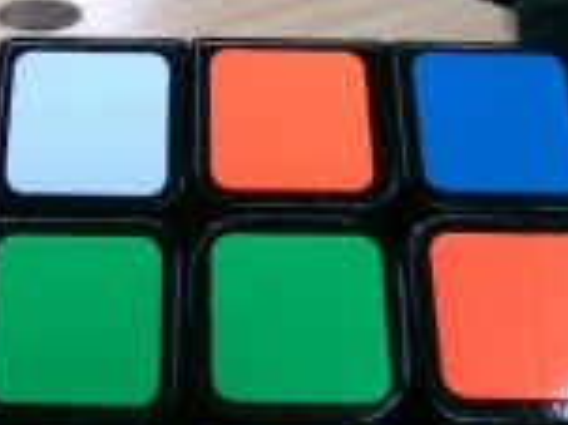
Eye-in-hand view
Give the depth of the spot at pixel (103, 415) relative to the camera. Looks like 0.073 m.
Find the distance between the spot at pixel (35, 242) and the puzzle cube at (295, 362). approx 0.028 m
Depth reading at the spot at pixel (347, 137)? Its depth is about 0.086 m.
